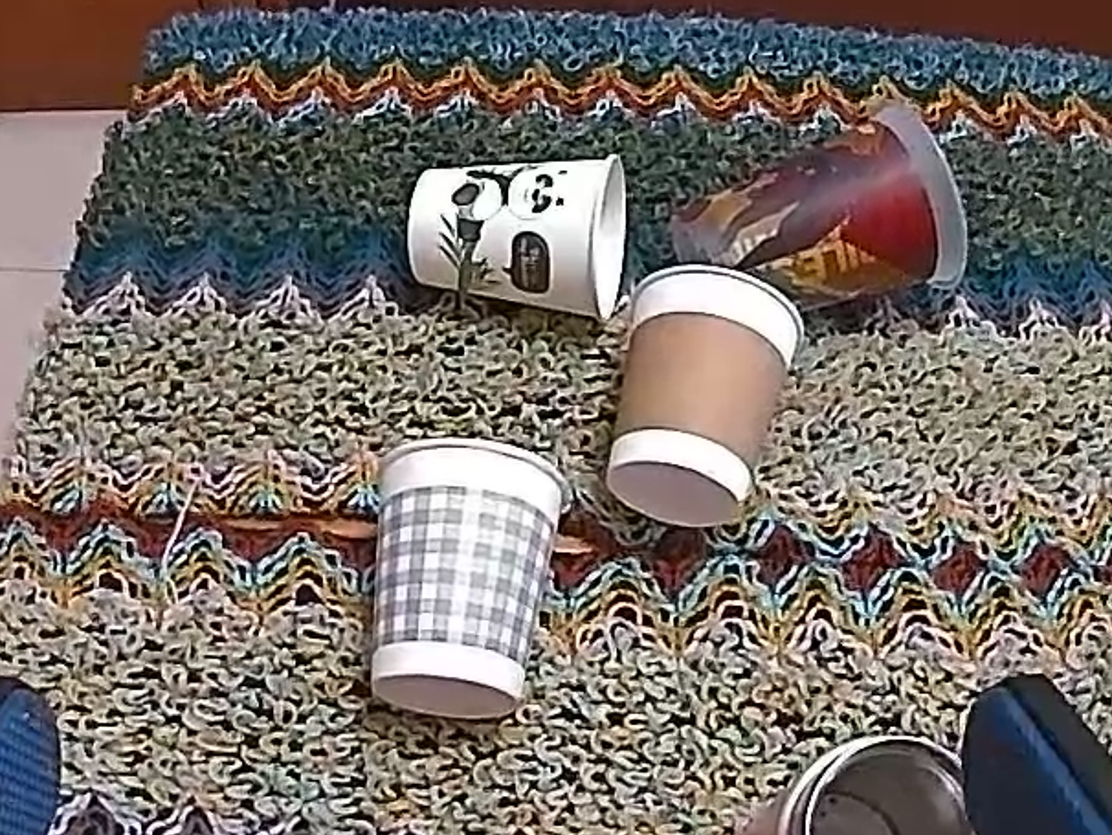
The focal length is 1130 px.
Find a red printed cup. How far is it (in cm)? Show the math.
Position in the image: (835, 228)
Opposite edges: (788, 160), (861, 300)
Size in pixels = sqrt((861 - 788)**2 + (300 - 160)**2) = 158 px
Physical size ~ 6.8 cm
Depth = focal length * physical size / size in pixels = 1130 * 6.8 / 158 = 48.6 cm
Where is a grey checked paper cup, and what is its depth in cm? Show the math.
Position in the image: (459, 577)
Opposite edges: (373, 566), (548, 593)
Size in pixels = sqrt((548 - 373)**2 + (593 - 566)**2) = 177 px
Physical size ~ 6.1 cm
Depth = focal length * physical size / size in pixels = 1130 * 6.1 / 177 = 38.9 cm
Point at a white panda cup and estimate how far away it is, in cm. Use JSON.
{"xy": [520, 237], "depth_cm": 46.4}
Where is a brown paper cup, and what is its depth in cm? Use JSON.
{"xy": [698, 393], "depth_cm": 40.9}
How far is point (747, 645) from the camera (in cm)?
41.7
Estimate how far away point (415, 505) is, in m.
0.389
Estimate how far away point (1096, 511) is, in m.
0.442
